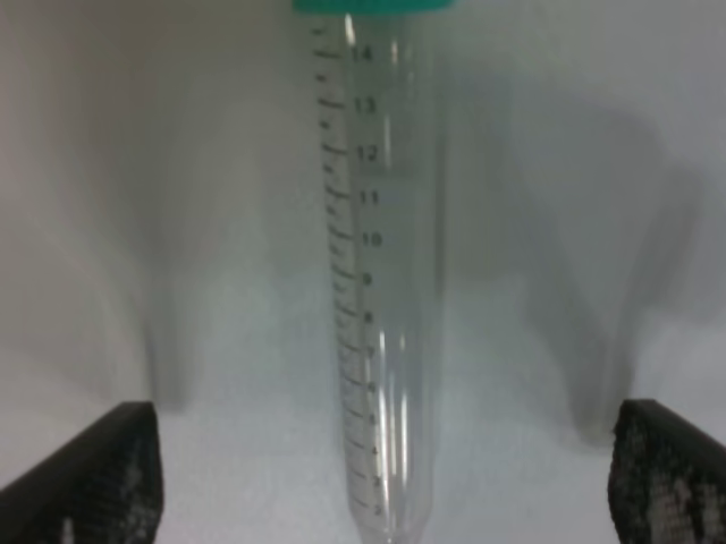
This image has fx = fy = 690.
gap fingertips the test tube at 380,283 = 1.1 in
